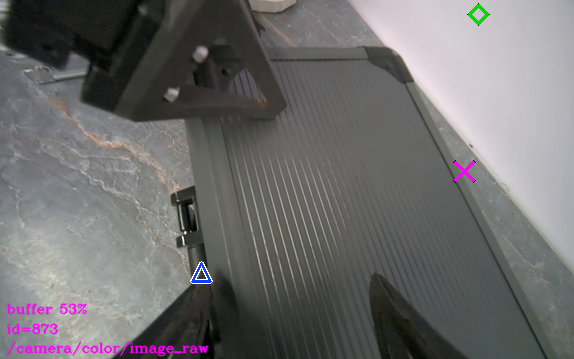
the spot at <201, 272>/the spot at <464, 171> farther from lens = the spot at <464, 171>
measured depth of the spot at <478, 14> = 0.286 meters
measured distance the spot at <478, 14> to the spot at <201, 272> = 0.457 meters
